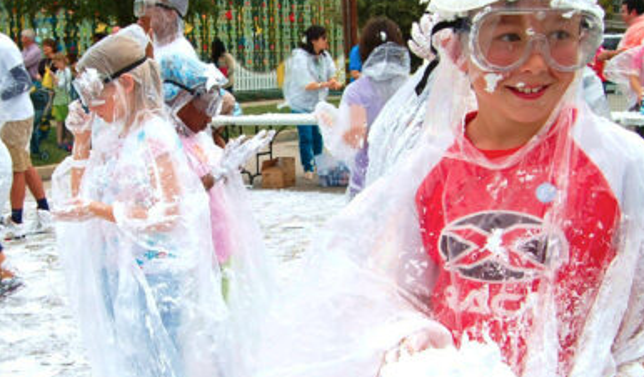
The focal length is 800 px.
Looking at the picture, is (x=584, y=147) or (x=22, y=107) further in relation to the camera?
(x=22, y=107)

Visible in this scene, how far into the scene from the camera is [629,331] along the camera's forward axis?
1.35 m

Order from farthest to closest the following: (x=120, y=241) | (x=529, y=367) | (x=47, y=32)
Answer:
(x=47, y=32) → (x=120, y=241) → (x=529, y=367)

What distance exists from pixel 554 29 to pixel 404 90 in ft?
7.00

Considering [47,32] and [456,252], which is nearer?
[456,252]

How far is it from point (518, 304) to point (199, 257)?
1522 millimetres

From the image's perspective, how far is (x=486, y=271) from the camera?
1.39 metres

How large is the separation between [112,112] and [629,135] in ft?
5.67

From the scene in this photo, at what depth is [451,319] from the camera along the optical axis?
56.0 inches

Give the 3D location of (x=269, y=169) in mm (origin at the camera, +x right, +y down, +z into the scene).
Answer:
(-606, -218, 9154)

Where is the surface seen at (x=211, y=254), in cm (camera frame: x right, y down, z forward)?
(-39, 23, 278)

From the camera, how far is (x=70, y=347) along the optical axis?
410cm

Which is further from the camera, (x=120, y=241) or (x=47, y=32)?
(x=47, y=32)

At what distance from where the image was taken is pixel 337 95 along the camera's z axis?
2107cm

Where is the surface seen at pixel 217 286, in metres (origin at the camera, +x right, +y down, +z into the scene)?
(-0.37, 0.34, 2.80)

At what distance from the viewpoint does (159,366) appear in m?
2.58

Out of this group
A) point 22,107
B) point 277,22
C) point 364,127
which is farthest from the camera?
point 277,22

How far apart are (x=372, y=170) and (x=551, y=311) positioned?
2105 millimetres

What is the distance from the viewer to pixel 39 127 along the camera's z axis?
1194 cm

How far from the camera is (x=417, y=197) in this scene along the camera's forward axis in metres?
1.50

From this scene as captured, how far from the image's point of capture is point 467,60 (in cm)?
146

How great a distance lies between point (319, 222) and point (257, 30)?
16823 mm

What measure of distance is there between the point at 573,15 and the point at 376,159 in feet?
6.82
